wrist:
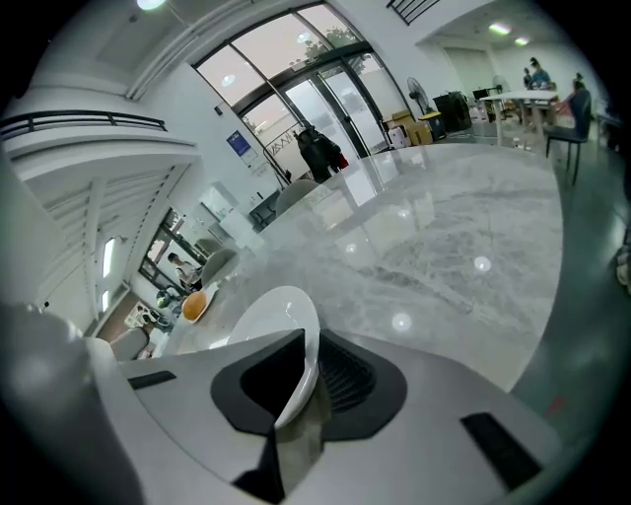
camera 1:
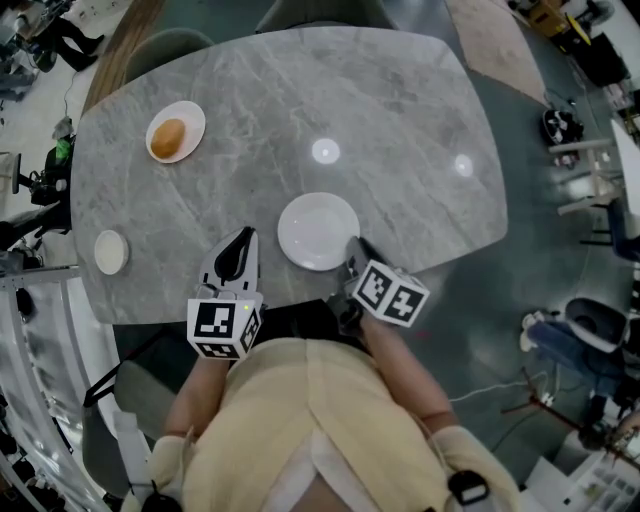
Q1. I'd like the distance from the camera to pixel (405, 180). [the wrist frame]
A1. 0.23 metres

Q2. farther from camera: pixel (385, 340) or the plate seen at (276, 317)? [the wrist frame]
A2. the plate seen at (276, 317)

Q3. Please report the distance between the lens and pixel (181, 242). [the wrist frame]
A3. 3.24 metres

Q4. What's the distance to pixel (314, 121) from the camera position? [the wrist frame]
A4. 2.45 metres

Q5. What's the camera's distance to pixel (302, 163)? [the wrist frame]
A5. 2.75 metres

